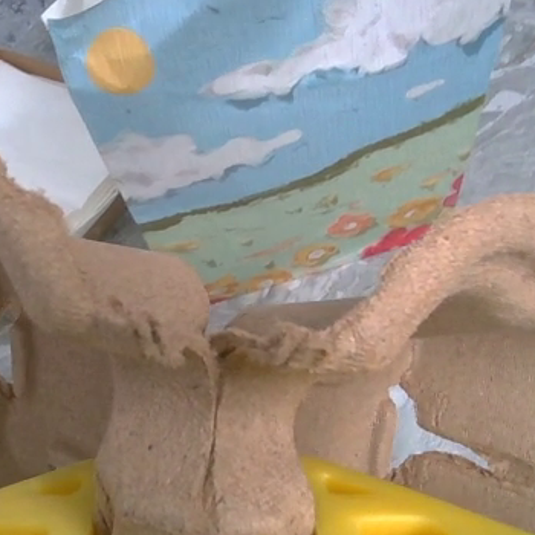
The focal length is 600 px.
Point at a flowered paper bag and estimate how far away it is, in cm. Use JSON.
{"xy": [278, 100], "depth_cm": 29.1}
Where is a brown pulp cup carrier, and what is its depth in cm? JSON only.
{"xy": [518, 321], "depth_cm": 9.0}
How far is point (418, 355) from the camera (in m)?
0.129
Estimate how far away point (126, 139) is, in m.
0.300
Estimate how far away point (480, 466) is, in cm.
12.4
